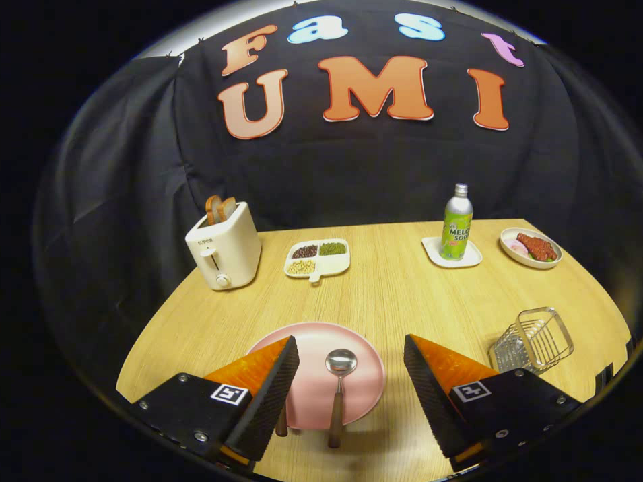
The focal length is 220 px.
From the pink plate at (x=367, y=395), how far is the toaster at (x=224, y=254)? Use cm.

39.6

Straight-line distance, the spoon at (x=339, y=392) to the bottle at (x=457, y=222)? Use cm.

41.6

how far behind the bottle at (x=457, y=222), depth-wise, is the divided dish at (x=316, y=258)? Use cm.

14.2

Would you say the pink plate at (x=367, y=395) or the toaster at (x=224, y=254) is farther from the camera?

toaster

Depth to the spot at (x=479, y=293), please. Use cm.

33.5

